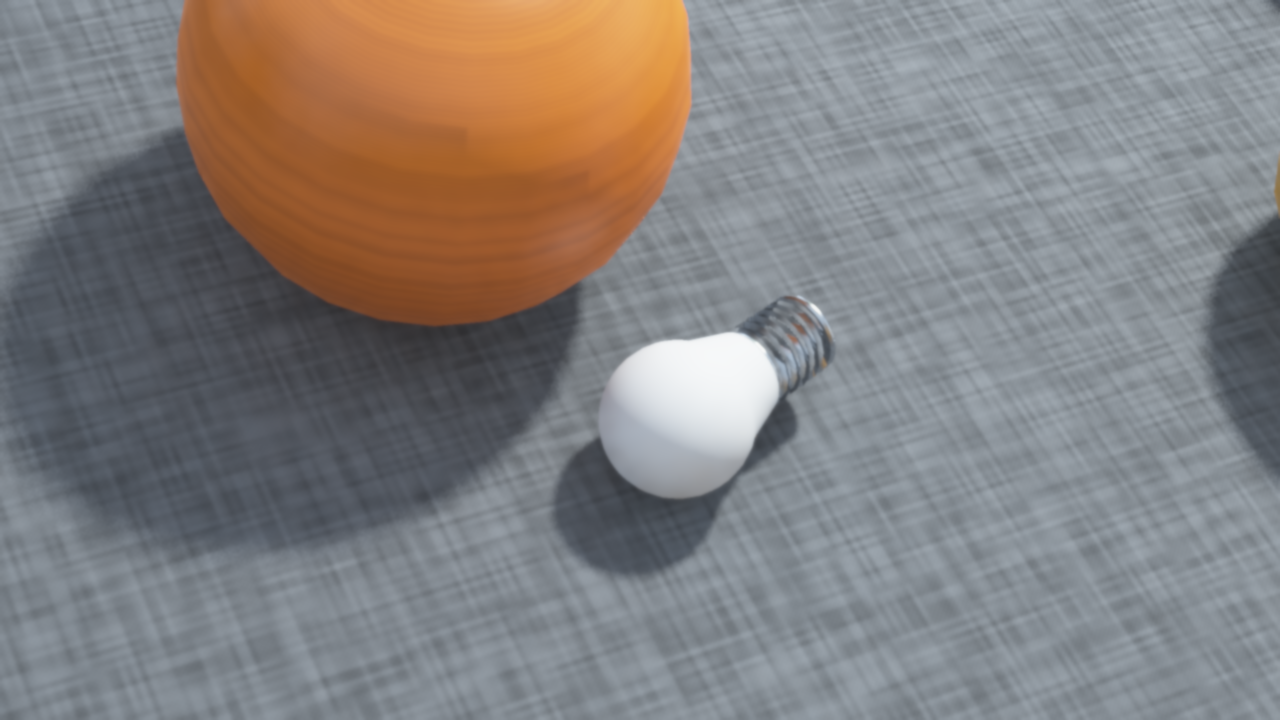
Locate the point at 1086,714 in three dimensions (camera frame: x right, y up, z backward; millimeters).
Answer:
(68, -54, -372)

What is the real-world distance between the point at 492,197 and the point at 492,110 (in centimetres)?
1.3

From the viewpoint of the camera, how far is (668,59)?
0.364m

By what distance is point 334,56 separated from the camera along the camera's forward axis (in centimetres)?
34.3

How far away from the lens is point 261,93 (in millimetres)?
348

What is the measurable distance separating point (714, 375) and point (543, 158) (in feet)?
0.146

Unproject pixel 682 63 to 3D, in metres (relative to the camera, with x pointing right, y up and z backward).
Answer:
(0.006, 0.045, -0.369)

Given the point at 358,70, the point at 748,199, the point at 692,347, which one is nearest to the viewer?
the point at 358,70

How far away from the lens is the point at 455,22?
34.2 centimetres

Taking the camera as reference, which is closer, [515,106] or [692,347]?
[515,106]

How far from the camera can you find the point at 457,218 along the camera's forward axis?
0.350 metres

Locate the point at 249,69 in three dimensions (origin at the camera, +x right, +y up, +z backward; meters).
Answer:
(-0.056, 0.041, -0.349)

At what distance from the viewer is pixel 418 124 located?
13.48 inches

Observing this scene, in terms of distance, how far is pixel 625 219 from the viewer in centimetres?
36.9

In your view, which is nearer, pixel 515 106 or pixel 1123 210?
pixel 515 106

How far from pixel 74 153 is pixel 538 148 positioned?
98mm

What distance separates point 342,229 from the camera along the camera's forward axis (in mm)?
353

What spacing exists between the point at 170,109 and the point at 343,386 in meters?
0.064

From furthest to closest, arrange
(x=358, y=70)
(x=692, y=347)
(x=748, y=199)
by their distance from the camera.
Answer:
(x=748, y=199), (x=692, y=347), (x=358, y=70)

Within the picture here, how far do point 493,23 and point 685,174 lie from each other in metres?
0.089

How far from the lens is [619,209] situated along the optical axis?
0.365 m

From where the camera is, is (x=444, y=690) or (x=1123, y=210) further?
(x=1123, y=210)
